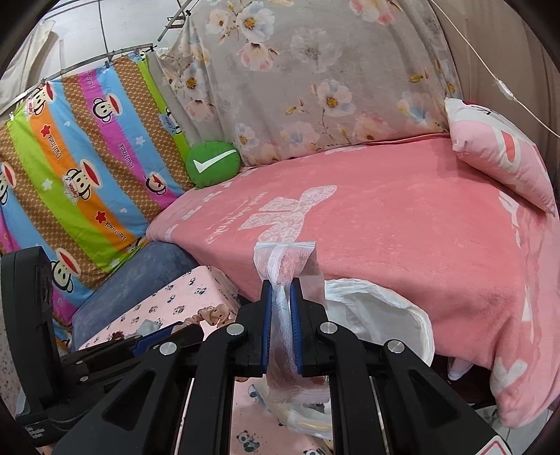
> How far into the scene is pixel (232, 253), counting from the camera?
Approx. 547 millimetres
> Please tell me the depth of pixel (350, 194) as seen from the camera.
Approx. 538 millimetres
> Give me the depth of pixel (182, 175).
Approx. 1224 millimetres
